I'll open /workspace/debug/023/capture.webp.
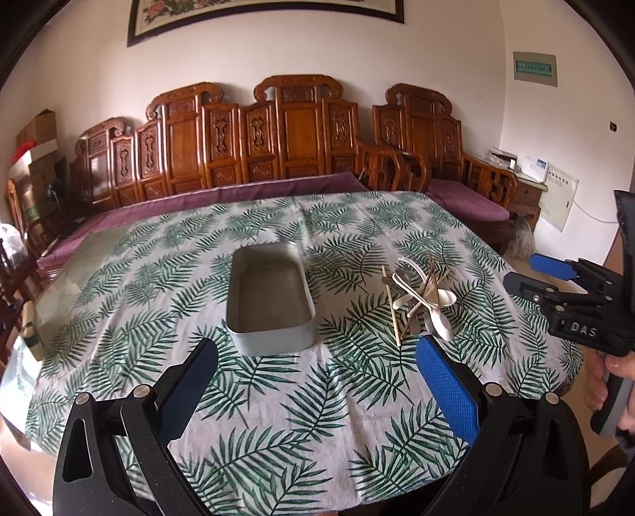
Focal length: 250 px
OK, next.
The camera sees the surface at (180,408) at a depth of 2.7 in.
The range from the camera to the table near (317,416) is 9.5 in.
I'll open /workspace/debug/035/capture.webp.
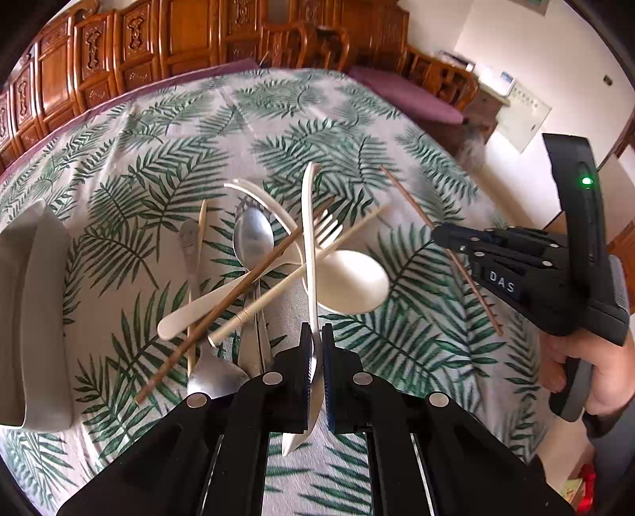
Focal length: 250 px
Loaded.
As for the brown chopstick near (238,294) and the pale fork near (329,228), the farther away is the pale fork.
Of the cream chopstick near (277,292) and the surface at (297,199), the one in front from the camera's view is the cream chopstick near (277,292).
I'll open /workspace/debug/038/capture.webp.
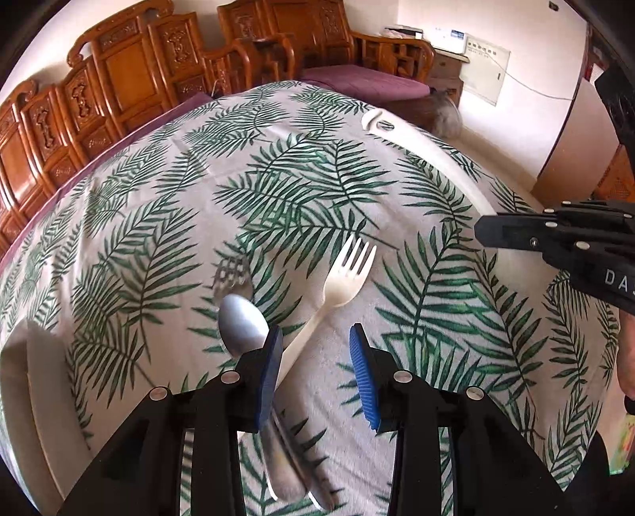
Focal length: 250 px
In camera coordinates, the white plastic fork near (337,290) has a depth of 6.4 in.
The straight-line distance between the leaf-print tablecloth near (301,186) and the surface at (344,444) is 8.3 in.
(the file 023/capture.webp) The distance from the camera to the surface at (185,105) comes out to 42.7 in.
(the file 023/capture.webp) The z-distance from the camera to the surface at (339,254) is 20.3 in.
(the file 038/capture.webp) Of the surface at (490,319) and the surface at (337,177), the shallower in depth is the surface at (490,319).
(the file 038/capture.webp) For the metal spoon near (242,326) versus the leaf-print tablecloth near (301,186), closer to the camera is the metal spoon.
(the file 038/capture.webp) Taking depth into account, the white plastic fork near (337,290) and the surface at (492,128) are 65.1 in apart.
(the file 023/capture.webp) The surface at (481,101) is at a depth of 51.3 in.
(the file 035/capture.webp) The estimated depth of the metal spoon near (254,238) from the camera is 6.6 in.
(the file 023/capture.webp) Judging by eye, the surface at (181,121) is 44.2 in from the camera.
